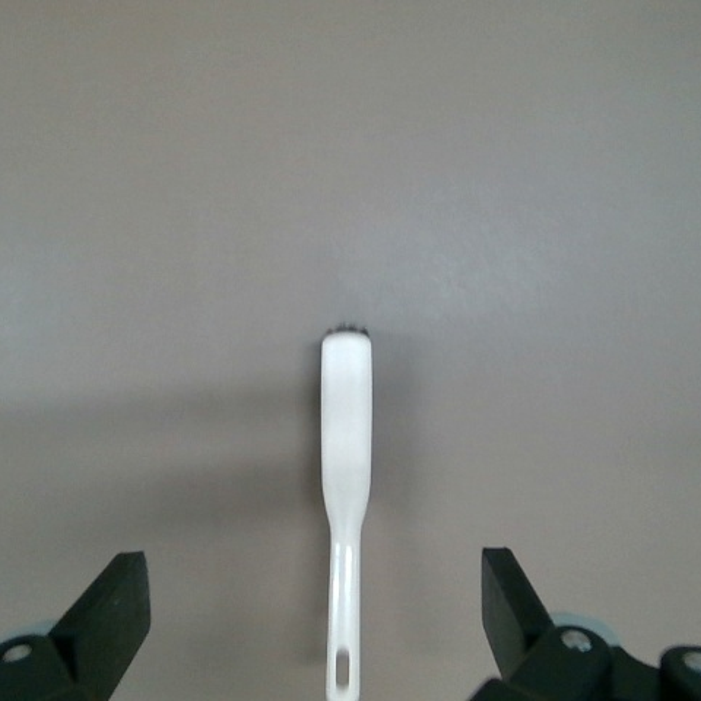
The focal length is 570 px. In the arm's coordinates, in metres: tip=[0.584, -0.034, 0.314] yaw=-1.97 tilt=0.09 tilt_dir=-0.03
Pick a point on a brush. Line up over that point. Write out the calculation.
Brush: pixel (345, 438)
Spot straight below the gripper: (347, 419)
Offset right in the picture ~ -0.001 m
Offset up in the picture ~ -0.016 m
Picture right, in the arm's axes = (cos(yaw), sin(yaw)) = (cos(-1.97), sin(-1.97)) = (-0.389, -0.921)
Picture up, in the arm's axes = (-sin(yaw), cos(yaw)) = (0.921, -0.389)
Move = offset right * picture right + offset up * picture up = -0.001 * (-0.389, -0.921) + (-0.016) * (0.921, -0.389) = (-0.014, 0.007) m
Goal = tip + move = (0.584, -0.034) + (-0.014, 0.007) = (0.570, -0.027) m
Length of the move = sqrt((-0.014)**2 + 0.007**2) = 0.016 m
Lined up already (within 0.02 m)? 0.016 < 0.02, so yes
